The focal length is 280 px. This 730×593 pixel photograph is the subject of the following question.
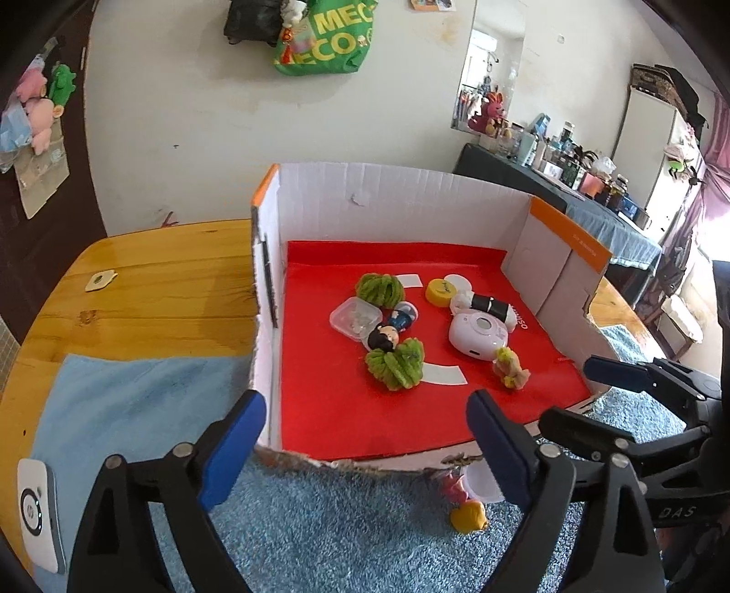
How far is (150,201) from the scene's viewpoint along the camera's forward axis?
95.2 centimetres

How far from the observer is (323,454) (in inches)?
5.78

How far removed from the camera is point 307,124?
92.2cm

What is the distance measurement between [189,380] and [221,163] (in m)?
1.153

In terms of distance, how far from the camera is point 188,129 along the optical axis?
78.9 centimetres

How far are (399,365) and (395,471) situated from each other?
0.243 ft

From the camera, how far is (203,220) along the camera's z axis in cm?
110.8

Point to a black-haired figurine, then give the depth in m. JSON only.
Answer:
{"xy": [384, 339], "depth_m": 0.192}

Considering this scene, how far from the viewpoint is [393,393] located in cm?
18.4

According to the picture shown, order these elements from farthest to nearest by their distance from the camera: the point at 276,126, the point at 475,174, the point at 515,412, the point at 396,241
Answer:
the point at 475,174 → the point at 276,126 → the point at 396,241 → the point at 515,412

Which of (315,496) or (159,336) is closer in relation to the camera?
(315,496)

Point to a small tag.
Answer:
[98,282]

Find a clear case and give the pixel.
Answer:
(355, 317)

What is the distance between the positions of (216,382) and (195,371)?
2.0 cm

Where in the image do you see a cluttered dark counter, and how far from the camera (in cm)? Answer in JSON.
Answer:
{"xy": [570, 183], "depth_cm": 94.3}

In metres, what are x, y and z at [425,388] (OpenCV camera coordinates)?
(0.042, 0.051, 0.190)

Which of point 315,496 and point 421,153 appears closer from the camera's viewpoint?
point 315,496

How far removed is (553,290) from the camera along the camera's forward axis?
9.64 inches

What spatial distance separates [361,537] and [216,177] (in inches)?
51.30

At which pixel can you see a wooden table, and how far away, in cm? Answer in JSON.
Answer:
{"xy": [151, 292], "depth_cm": 23.6}

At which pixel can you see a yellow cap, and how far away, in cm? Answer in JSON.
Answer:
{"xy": [441, 292], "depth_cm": 25.7}

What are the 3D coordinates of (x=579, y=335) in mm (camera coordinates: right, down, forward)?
(204, 18, 210)

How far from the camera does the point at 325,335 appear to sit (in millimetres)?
217
